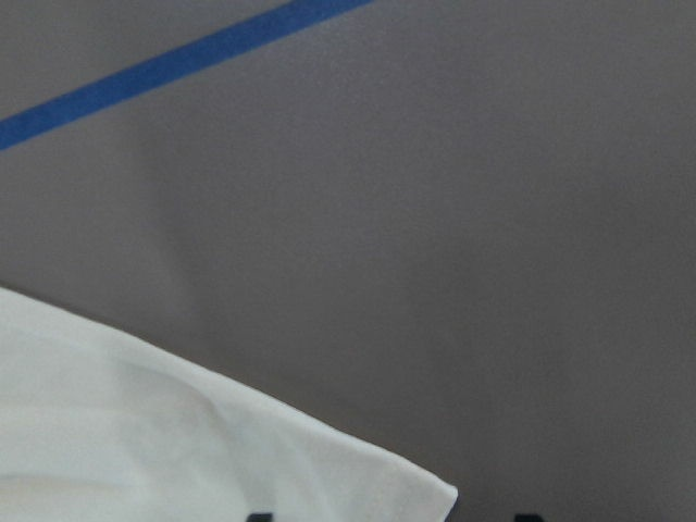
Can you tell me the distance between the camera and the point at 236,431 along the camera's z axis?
0.17m

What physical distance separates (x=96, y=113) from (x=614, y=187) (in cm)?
17.2

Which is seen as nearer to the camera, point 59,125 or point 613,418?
point 613,418

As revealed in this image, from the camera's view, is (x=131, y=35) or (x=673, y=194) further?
(x=131, y=35)

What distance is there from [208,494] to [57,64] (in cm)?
15.6

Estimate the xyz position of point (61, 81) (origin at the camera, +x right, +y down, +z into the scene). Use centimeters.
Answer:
(-10.1, -6.2, 17.5)

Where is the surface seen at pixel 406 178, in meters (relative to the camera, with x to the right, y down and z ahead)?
(0.018, -0.026, 0.161)

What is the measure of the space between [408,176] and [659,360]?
95 mm

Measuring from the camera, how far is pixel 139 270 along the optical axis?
0.563 feet

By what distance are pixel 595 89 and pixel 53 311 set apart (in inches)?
7.57

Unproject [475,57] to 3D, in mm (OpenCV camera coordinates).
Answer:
(40, -64, 159)

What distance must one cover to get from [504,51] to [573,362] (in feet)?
0.33

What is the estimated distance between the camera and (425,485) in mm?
159

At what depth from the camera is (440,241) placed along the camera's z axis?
160mm

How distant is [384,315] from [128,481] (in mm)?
103

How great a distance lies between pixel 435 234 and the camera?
16.0 cm

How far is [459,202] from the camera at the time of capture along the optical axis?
159 mm

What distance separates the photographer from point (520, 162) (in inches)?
6.18

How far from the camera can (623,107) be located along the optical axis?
0.503 ft

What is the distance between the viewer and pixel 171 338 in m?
0.17
